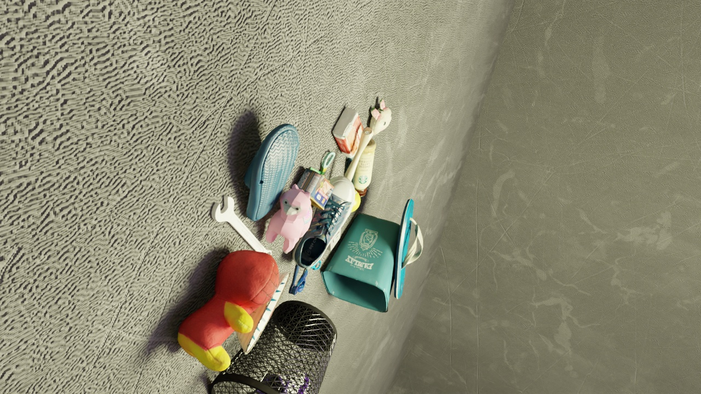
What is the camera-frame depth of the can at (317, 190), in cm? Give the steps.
Edge pixels: (302, 172), (328, 200)
Real size across the view ≈ 8.1 cm
Size in the image = √((328 - 302)² + (200 - 172)²) = 38 px
Focal length ≈ 500 px
Depth = focal length × real size / size in the image = 500 × 8.1 / 38 = 106.6 cm
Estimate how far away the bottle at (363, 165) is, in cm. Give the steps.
Edge pixels: (374, 141), (358, 192)
Real size across the view ≈ 14.0 cm
Size in the image = √((374 - 358)² + (192 - 141)²) = 53 px
Depth = focal length × real size / size in the image = 500 × 14.0 / 53 = 132.1 cm
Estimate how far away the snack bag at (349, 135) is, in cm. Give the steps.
Edge pixels: (358, 112), (339, 150)
Real size across the view ≈ 9.9 cm
Size in the image = √((358 - 339)² + (150 - 112)²) = 42 px
Depth = focal length × real size / size in the image = 500 × 9.9 / 42 = 117.9 cm
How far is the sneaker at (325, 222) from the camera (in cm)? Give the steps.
Edge pixels: (348, 179), (302, 267)
Real size across the view ≈ 22.9 cm
Size in the image = √((348 - 302)² + (267 - 179)²) = 99 px
Depth = focal length × real size / size in the image = 500 × 22.9 / 99 = 115.7 cm
